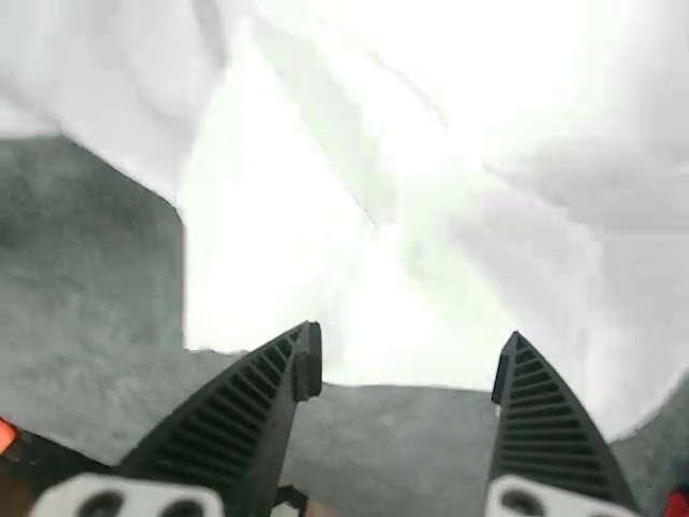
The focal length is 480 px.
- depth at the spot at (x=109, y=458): 24.5 centimeters
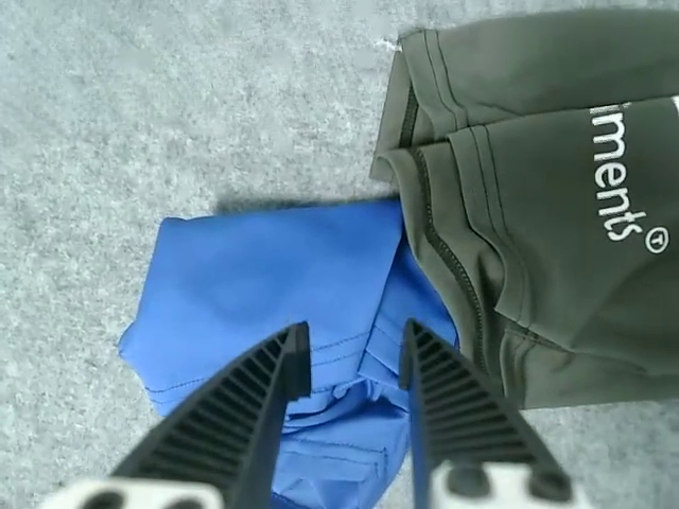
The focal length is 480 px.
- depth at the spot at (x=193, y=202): 28.2 centimeters
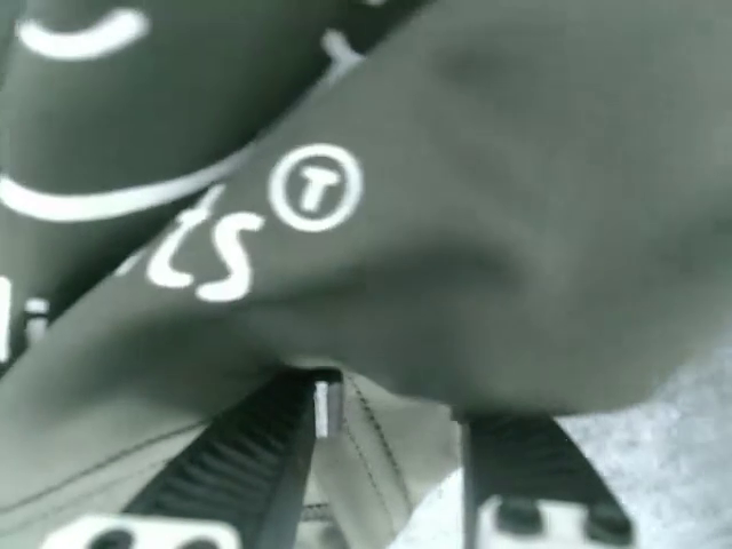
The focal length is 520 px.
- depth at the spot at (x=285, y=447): 9.6 centimeters
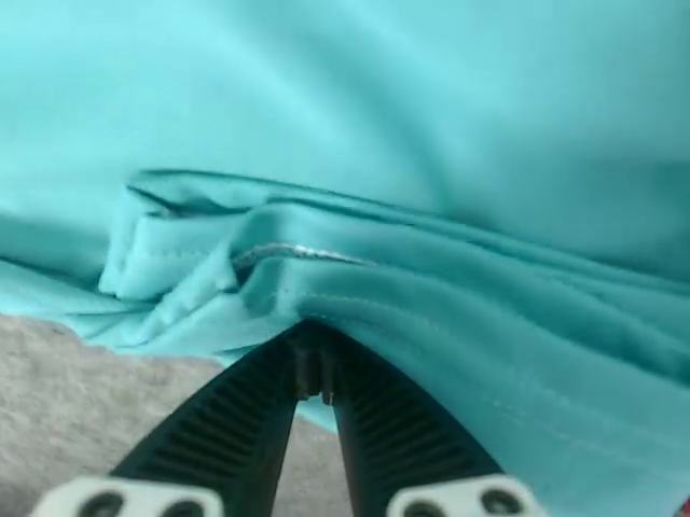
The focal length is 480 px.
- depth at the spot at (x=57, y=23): 9.3 centimeters
